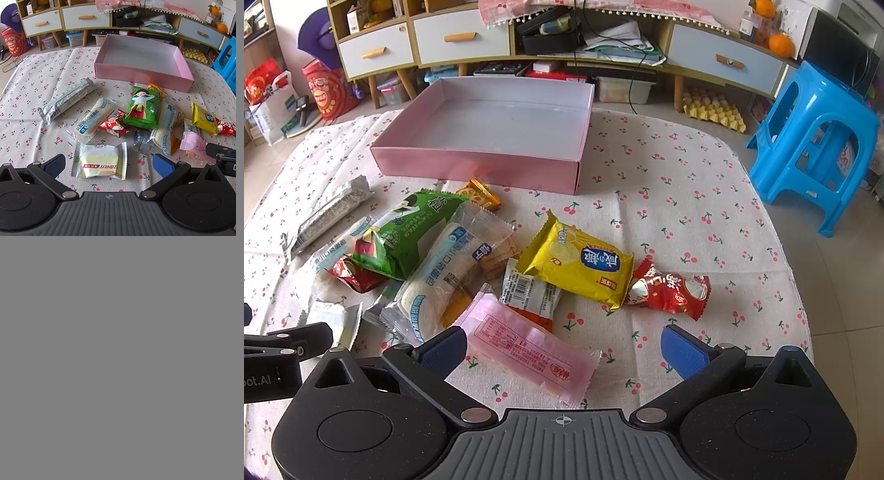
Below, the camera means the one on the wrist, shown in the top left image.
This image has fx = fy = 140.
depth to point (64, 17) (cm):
78
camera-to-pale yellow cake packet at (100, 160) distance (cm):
21
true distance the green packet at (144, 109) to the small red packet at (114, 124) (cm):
5
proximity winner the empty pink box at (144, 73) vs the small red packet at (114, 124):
small red packet
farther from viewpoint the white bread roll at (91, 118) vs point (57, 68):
point (57, 68)
